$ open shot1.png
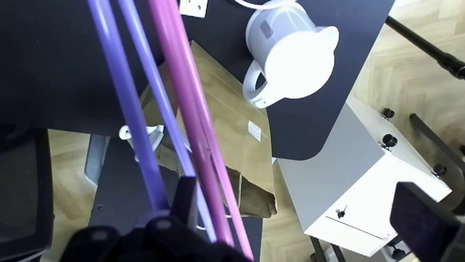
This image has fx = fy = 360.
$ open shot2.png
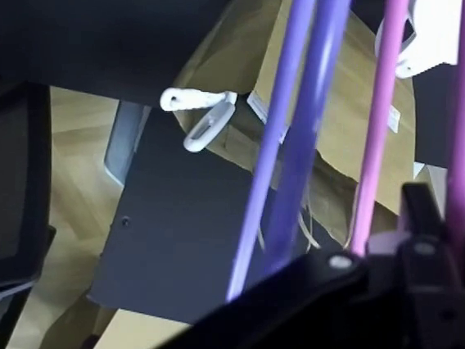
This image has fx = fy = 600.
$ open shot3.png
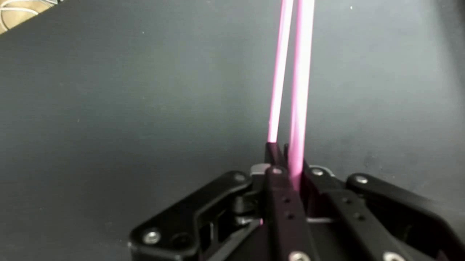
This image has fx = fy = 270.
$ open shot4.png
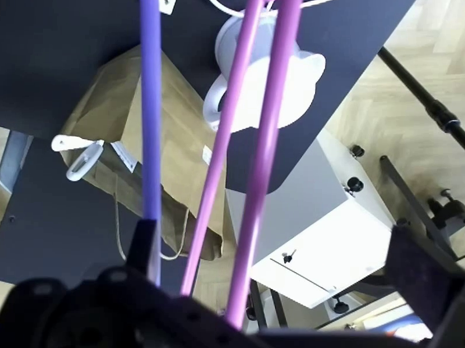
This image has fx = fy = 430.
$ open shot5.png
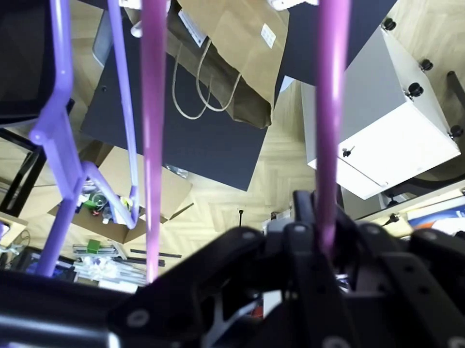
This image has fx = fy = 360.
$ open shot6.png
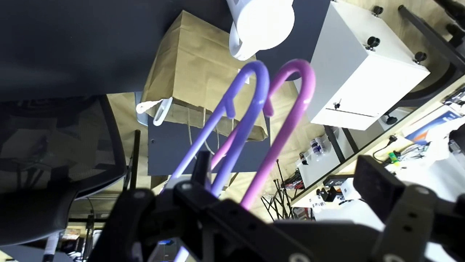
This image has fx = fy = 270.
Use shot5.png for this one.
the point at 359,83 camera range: 1.44 m
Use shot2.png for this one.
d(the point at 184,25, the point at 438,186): 1.12 m
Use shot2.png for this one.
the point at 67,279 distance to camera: 2.34 m
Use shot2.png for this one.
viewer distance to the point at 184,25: 0.82 m
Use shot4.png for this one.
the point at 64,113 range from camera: 0.80 m
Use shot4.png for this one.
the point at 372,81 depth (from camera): 1.77 m
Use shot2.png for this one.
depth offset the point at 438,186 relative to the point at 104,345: -0.27 m
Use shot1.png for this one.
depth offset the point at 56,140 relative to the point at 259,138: 1.00 m
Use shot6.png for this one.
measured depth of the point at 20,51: 0.71 m
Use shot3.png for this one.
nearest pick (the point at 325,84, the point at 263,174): the point at 263,174
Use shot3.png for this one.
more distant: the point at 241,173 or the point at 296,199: the point at 241,173
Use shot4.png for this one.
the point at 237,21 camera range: 0.71 m
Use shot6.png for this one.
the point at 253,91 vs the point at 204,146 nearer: the point at 253,91
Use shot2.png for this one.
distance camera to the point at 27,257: 0.85 m
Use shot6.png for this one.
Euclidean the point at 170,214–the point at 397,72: 1.46 m
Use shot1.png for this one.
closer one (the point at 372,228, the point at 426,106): the point at 372,228
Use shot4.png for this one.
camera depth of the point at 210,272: 2.41 m
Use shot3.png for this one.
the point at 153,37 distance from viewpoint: 0.28 m
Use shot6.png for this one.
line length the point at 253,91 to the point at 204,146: 0.32 m
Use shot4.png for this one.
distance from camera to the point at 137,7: 0.70 m
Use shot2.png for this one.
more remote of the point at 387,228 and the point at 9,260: the point at 9,260
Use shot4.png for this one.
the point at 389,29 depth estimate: 0.81 m
